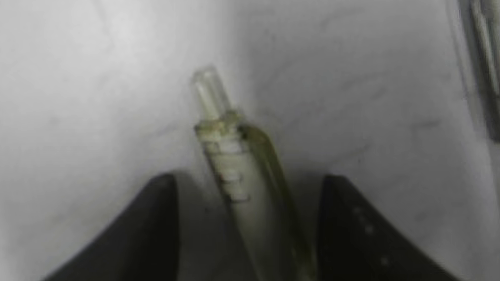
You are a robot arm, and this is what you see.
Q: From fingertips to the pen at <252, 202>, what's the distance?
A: 0.6 cm
